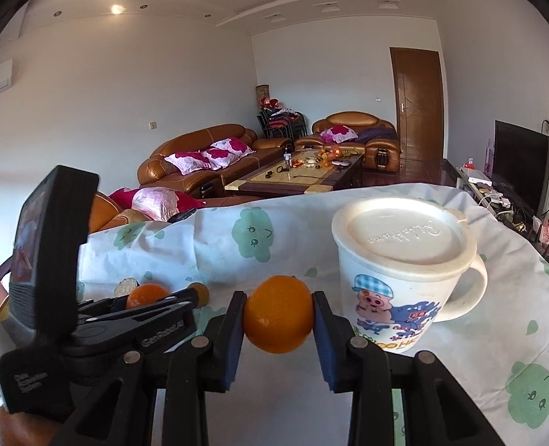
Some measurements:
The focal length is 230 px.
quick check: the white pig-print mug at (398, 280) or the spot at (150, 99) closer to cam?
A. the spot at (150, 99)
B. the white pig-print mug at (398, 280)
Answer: B
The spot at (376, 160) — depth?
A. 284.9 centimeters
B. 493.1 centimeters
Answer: A
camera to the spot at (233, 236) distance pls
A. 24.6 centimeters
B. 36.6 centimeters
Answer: A
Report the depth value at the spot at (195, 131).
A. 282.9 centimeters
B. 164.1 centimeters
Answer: A
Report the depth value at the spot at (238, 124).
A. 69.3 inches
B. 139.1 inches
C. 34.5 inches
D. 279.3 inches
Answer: B
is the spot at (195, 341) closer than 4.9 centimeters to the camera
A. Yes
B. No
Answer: B
